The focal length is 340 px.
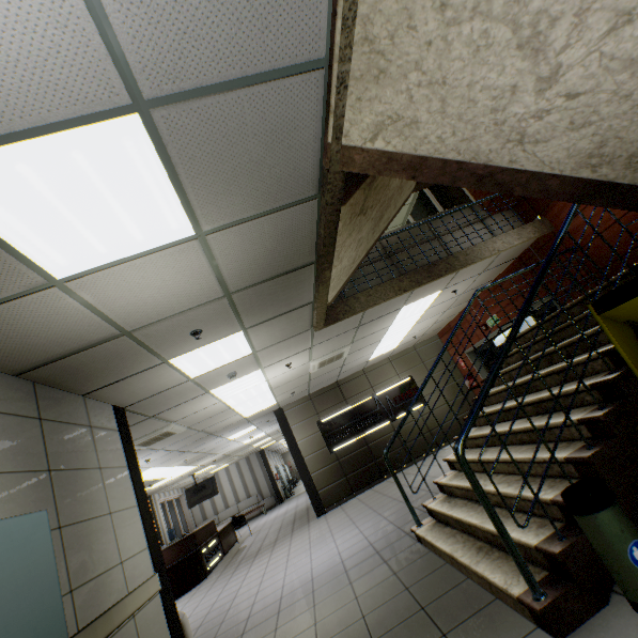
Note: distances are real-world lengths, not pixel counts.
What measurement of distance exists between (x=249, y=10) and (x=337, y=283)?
3.82 metres

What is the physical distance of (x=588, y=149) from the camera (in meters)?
2.06

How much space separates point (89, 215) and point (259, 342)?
3198 millimetres

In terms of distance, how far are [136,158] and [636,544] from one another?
3486 millimetres

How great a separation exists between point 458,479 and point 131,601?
369cm

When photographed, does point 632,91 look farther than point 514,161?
No

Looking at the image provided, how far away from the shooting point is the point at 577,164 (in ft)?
7.08

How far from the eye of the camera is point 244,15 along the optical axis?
151 centimetres

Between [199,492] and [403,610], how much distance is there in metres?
14.9

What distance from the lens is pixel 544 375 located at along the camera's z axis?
3.60 metres

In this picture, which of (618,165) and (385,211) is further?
(385,211)

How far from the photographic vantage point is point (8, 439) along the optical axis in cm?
278

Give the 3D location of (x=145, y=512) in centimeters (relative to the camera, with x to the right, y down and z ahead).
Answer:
(-217, 243, 434)

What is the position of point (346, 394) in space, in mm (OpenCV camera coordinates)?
(918, 2475, 11117)

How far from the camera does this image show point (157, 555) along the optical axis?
13.8ft

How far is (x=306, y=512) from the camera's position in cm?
1187

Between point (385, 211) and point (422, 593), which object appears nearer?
point (422, 593)

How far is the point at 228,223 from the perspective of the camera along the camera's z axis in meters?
2.62

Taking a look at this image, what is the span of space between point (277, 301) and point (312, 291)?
0.48 metres

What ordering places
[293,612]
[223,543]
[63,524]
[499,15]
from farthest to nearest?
1. [223,543]
2. [293,612]
3. [63,524]
4. [499,15]

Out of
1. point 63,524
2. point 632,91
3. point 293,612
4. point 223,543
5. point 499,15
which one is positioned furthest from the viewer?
point 223,543

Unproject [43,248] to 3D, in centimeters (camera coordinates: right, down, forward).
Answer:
(-166, -42, 210)

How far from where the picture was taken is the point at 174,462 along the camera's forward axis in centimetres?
1103
